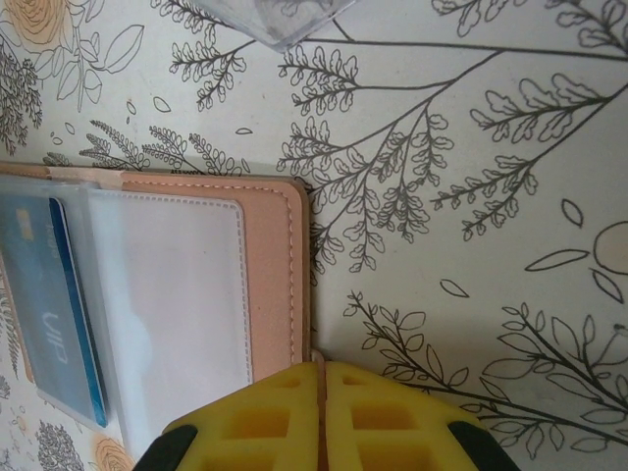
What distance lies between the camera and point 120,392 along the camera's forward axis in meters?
0.144

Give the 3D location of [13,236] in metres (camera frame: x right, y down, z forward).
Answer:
(-0.129, 0.001, 0.161)

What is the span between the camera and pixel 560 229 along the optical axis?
0.204ft

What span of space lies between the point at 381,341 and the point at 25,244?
6.07 inches

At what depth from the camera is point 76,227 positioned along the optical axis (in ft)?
0.434

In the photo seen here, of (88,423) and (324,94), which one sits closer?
(324,94)

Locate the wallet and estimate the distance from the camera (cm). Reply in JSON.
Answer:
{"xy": [270, 285], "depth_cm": 9.2}

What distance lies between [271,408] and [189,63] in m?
0.082

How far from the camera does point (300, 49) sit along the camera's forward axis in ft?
0.258

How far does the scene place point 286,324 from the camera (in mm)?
92

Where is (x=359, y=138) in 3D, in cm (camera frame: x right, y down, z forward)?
(0.9, -1.9, 7.7)

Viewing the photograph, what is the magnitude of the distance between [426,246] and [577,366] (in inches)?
1.29

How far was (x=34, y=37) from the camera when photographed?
0.126 meters

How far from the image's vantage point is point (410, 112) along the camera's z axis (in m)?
0.070

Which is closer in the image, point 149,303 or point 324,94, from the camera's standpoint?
point 324,94

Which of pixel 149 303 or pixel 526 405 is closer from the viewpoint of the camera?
pixel 526 405

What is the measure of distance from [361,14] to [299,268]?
0.172 ft

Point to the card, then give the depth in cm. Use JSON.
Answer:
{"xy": [50, 304], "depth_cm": 15.6}

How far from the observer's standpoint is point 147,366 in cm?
12.9
